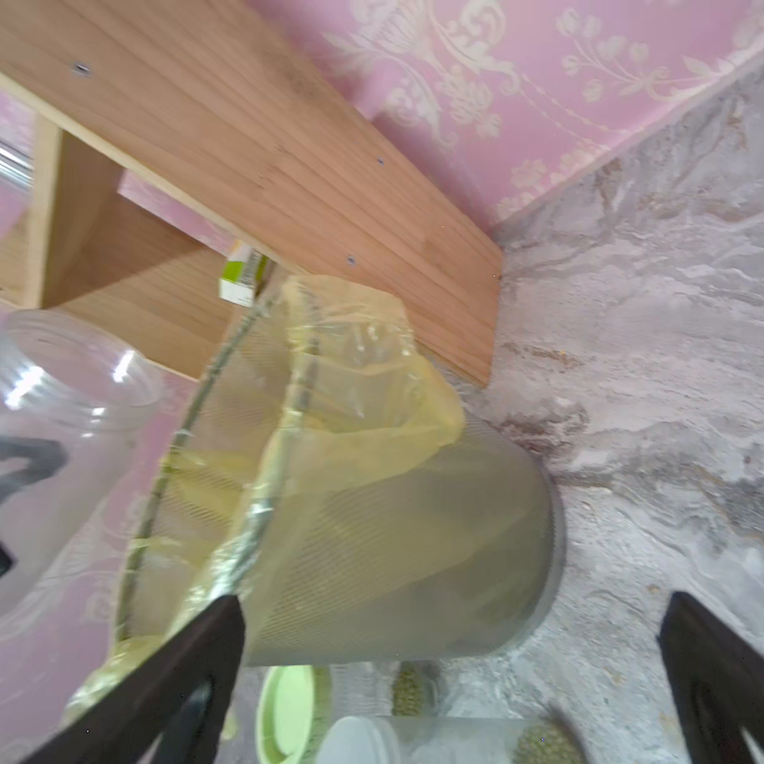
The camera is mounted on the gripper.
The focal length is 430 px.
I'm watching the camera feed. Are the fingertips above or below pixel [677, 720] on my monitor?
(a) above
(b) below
a
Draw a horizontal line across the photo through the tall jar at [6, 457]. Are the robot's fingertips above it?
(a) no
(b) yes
a
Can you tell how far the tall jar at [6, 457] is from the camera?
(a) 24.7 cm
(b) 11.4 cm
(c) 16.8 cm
c
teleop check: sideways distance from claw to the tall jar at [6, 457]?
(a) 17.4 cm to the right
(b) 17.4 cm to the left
b
